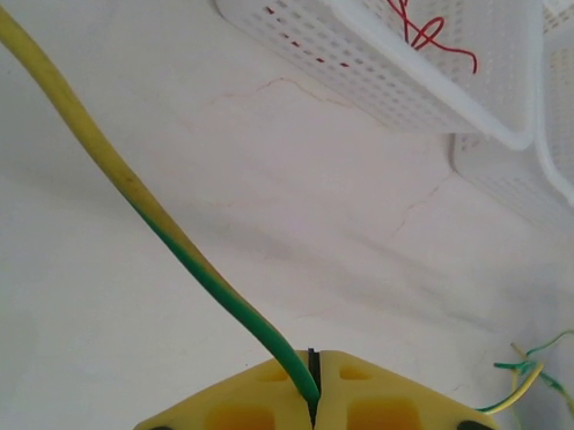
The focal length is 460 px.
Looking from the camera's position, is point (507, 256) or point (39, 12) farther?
point (507, 256)

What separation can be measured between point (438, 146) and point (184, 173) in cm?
26.5

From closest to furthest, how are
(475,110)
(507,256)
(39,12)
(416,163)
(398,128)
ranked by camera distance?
(39,12)
(475,110)
(398,128)
(416,163)
(507,256)

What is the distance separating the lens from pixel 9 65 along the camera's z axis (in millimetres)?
221

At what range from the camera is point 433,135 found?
1.408ft

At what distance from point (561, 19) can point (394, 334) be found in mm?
504

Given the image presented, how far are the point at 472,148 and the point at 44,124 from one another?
343mm

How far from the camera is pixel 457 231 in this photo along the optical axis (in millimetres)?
431

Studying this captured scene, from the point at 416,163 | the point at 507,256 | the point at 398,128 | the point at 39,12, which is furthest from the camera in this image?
the point at 507,256

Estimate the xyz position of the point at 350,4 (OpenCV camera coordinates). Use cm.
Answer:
(3.0, -10.2, 21.5)

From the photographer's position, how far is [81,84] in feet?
0.786

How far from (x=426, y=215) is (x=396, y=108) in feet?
0.379

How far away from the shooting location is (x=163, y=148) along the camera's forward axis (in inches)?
10.32

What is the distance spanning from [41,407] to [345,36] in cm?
24.1

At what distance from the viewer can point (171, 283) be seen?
0.254 metres

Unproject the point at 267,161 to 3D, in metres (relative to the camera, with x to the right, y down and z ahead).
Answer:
(-0.012, -0.036, 0.306)

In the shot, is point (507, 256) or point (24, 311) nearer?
point (24, 311)

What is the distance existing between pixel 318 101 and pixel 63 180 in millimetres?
190

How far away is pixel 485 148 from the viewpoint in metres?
0.395

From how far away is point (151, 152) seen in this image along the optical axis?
0.845ft

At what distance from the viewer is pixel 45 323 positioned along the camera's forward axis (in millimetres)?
215

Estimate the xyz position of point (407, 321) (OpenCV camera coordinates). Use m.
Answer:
(0.099, 0.087, 0.369)

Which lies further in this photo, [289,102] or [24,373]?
[289,102]
